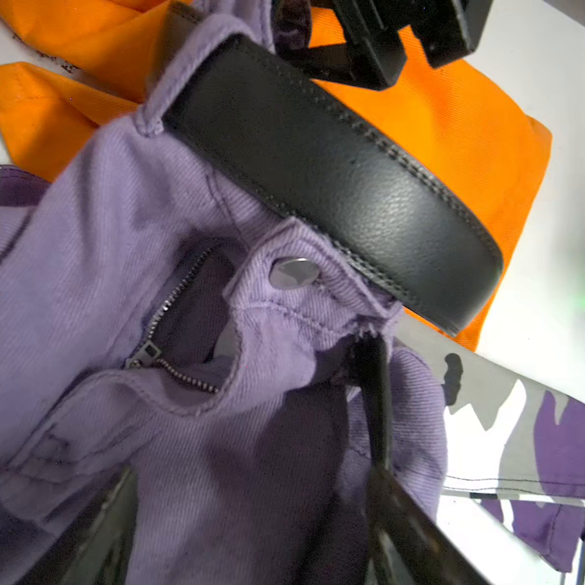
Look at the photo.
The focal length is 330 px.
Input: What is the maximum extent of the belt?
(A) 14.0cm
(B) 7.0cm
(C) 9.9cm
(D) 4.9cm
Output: (C)
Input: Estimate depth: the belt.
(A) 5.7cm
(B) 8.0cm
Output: (B)
